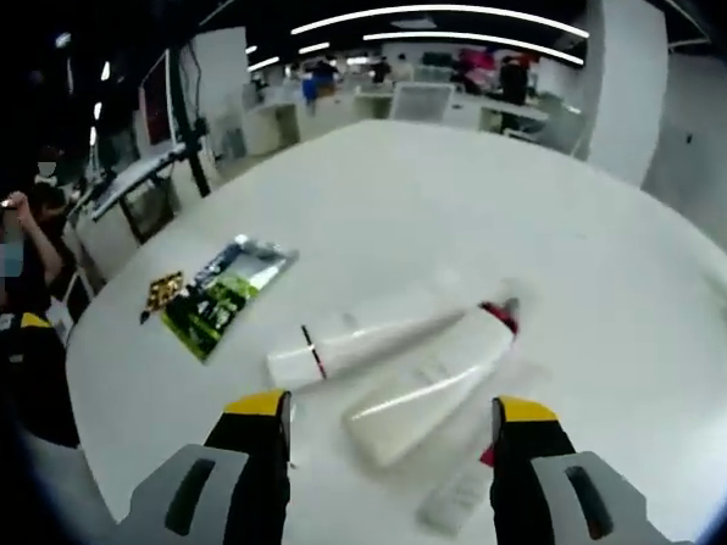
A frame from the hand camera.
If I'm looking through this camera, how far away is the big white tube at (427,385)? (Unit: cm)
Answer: The distance between the lens and the big white tube at (427,385) is 13.2 cm.
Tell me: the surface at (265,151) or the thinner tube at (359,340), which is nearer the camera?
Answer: Of the surface at (265,151) and the thinner tube at (359,340), the shallower in depth is the thinner tube at (359,340).
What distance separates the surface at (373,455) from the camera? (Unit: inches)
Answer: The surface at (373,455) lies at roughly 4.6 in from the camera.
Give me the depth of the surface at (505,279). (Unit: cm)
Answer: The surface at (505,279) lies at roughly 23.2 cm from the camera.
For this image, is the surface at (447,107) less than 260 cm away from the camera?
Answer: Yes.
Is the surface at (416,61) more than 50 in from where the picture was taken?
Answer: Yes.
